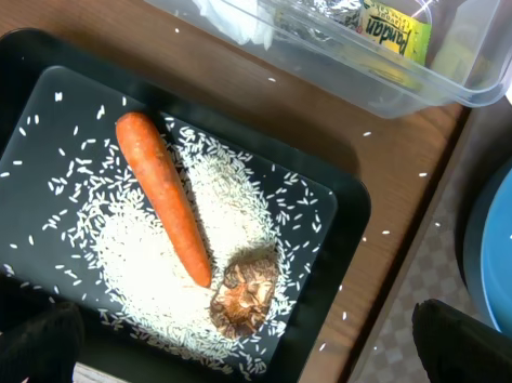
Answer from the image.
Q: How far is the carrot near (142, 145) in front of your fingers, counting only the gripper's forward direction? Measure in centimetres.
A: 16.0 centimetres
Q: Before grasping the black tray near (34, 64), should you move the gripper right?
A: No
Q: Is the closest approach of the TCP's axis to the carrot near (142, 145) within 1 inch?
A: No
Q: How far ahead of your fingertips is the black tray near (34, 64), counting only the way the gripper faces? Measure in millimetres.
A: 196 millimetres
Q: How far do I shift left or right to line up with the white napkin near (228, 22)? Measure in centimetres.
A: 1.4 centimetres to the left
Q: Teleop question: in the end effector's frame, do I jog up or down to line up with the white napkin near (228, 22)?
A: Up
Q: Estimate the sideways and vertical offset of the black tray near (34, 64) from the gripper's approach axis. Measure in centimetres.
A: 15.5 centimetres to the left and 4.7 centimetres up
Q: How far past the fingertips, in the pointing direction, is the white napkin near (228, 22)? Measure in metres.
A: 0.200 metres
